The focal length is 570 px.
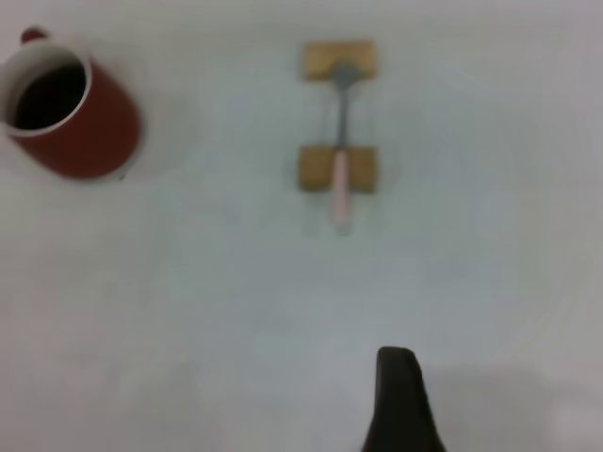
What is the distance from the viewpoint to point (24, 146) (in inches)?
17.46

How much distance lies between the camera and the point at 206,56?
53.5 centimetres

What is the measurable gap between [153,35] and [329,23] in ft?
0.549

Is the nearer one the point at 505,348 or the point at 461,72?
the point at 505,348

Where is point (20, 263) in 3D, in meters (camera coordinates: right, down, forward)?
(-0.233, 0.027, 0.488)

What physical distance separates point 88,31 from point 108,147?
0.541ft

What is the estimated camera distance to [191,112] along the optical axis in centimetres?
51.8

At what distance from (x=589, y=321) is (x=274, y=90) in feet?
1.038

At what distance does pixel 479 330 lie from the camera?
1.404ft

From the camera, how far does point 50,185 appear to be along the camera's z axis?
508 millimetres

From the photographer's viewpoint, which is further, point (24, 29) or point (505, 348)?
point (24, 29)

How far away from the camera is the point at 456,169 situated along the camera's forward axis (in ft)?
1.550

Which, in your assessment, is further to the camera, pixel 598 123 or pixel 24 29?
pixel 24 29

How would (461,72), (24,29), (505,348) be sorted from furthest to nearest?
(24,29), (461,72), (505,348)

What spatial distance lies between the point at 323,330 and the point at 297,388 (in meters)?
0.048

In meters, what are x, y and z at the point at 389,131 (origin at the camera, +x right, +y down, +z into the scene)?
(0.080, -0.085, 0.491)

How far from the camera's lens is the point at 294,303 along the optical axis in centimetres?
45.0

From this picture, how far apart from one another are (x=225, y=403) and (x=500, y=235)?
24.8 centimetres

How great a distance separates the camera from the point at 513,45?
0.504 meters

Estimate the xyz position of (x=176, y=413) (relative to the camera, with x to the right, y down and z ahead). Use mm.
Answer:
(-90, 138, 435)

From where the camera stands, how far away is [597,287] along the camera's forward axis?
0.429 metres

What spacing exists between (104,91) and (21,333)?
0.206 m

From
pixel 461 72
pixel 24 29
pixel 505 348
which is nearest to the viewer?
pixel 505 348
